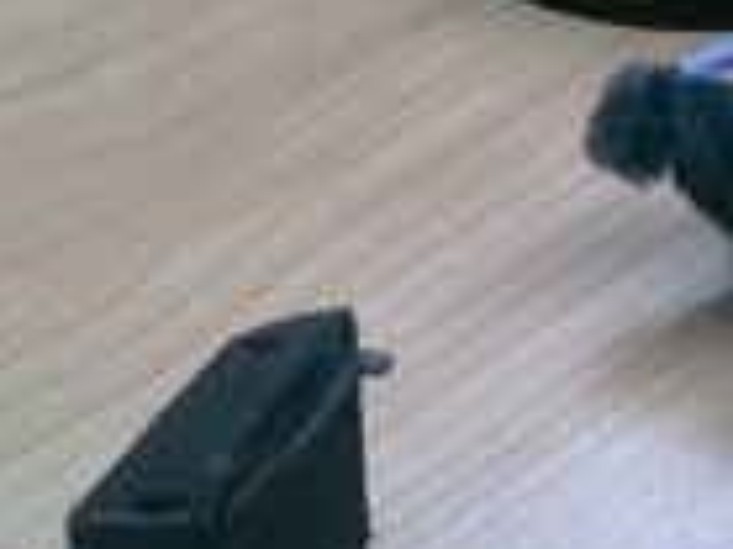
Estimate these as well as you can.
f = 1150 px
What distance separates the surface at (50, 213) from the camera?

22.7 cm

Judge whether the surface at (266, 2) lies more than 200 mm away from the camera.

yes

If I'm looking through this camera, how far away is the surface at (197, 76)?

24.7 cm

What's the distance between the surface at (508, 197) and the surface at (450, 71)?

4.0 cm

